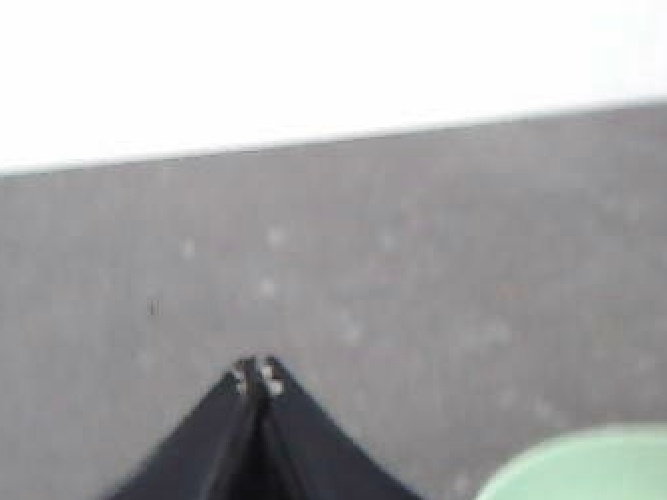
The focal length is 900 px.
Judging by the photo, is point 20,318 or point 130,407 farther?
point 20,318

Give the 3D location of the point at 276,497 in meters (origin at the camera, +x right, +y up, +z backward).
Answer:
(-0.007, -0.028, -0.104)

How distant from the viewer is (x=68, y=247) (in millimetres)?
671

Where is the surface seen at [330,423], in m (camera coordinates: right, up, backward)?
(0.000, -0.020, -0.107)

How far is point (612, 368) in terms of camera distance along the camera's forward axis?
51.7 centimetres

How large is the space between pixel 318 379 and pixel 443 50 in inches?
17.54

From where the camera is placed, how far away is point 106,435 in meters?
0.471

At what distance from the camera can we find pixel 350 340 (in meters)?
0.548

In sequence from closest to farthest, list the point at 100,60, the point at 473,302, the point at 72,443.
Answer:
the point at 72,443
the point at 473,302
the point at 100,60

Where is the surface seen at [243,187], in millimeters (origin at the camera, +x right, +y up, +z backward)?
(-77, 53, -761)

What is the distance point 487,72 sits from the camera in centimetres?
87.6

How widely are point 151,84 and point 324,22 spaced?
168 mm

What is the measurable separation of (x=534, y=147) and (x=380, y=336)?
1.127 ft

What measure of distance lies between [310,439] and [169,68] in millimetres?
739

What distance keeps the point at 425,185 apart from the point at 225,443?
66.0 cm

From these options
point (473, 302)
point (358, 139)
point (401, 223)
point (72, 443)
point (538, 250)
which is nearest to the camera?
point (72, 443)

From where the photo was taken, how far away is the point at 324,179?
77.3 cm

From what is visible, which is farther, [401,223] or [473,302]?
[401,223]

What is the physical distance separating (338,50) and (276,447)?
2.481 ft

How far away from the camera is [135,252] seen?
658 millimetres

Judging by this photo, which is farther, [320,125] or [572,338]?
[320,125]

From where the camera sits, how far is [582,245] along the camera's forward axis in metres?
0.652

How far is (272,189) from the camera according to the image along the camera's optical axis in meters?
0.759
